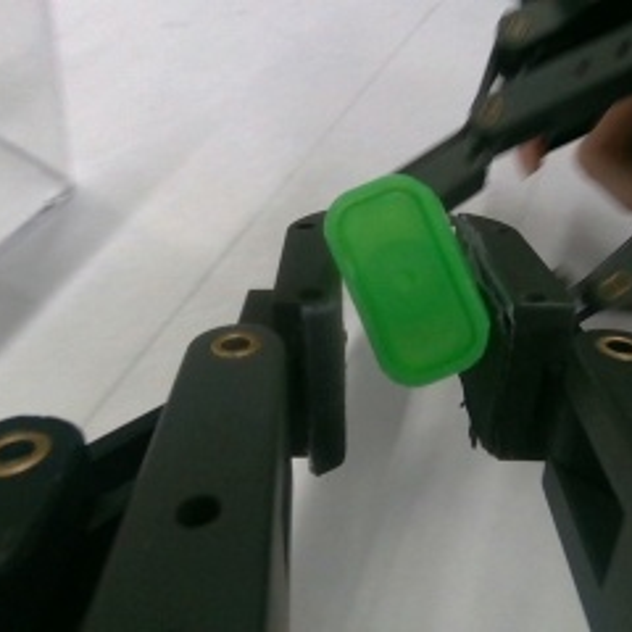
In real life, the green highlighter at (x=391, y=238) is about 3.1 cm long.
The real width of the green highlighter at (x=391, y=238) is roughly 1.7 cm.
